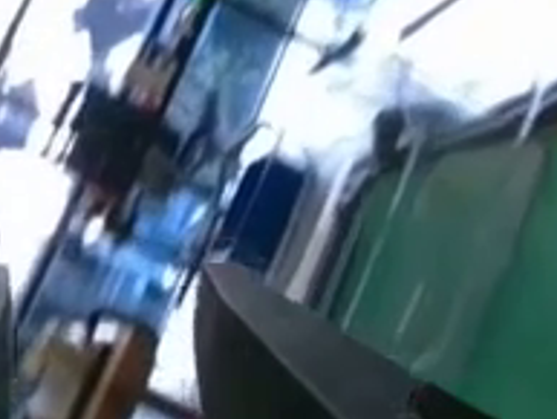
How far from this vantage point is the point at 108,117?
3.185 meters

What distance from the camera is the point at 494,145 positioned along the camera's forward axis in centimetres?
68.8

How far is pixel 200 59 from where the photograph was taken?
3.229 meters

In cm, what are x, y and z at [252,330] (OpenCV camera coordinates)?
(-0.3, 1.1, 9.1)

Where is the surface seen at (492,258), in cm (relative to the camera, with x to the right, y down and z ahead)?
(12.2, 2.8, 61.4)

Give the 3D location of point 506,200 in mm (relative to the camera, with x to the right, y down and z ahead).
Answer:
(134, -7, 634)

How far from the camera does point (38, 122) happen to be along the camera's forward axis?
317.2cm

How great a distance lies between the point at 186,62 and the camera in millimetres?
3226

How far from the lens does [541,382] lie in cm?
50.3

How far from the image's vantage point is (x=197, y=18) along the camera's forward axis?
3256 mm

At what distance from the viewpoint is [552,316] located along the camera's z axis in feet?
1.717

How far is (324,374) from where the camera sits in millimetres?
82
